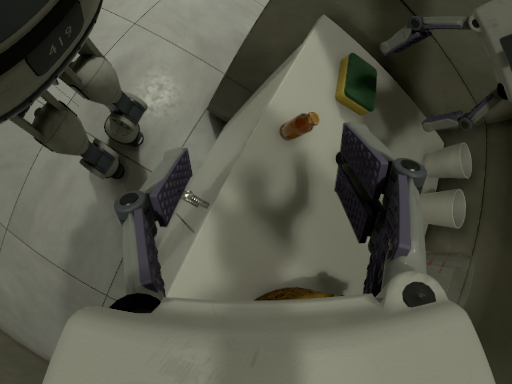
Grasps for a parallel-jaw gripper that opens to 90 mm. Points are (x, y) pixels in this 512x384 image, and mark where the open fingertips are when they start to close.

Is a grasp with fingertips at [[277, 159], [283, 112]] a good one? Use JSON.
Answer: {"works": false, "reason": "slips"}

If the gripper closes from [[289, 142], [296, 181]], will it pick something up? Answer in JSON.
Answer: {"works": false, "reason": "misses"}

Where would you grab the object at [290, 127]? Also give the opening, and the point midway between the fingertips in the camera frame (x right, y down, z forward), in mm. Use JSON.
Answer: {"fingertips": [[290, 110], [307, 142]], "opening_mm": 46, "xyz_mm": [55, -83, 303]}

